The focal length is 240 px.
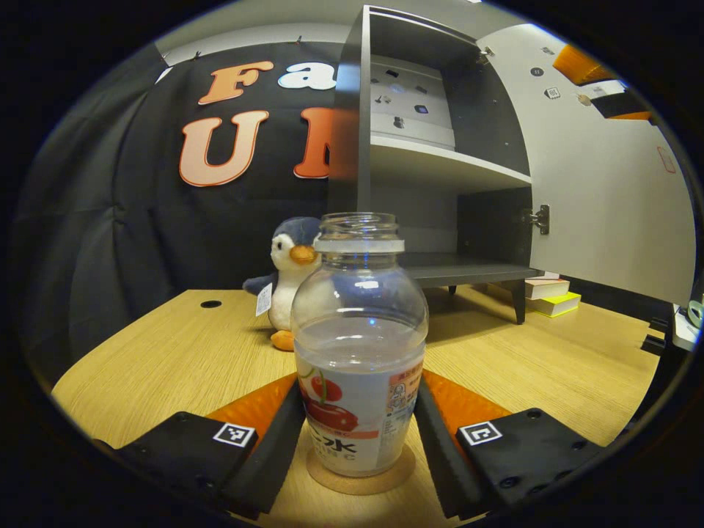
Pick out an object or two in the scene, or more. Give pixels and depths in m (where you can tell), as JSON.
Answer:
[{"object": "door", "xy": [608, 198]}, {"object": "round cork coaster", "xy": [361, 484]}, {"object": "plush penguin", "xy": [290, 272], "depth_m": 0.347}]

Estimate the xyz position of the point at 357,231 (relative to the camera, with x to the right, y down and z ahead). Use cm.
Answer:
(0.2, -1.5, 9.6)

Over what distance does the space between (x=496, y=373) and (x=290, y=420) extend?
0.30 m

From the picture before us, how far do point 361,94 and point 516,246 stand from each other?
1.395 feet

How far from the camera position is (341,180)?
363mm

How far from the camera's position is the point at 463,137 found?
1.750 ft

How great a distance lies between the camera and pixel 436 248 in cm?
59.9

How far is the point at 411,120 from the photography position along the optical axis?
0.54 meters

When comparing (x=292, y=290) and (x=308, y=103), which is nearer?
(x=292, y=290)

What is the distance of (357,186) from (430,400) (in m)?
0.25

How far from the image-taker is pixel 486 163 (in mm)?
298

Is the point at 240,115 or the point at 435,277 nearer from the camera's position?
the point at 435,277

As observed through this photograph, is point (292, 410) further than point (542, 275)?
No

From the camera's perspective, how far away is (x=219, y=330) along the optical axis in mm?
389

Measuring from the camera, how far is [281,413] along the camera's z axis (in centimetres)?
8.4

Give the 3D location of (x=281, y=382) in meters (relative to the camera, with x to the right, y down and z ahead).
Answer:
(-0.041, 0.077, 0.114)

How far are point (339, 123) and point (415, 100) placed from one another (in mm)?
366

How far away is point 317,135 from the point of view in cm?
63.2
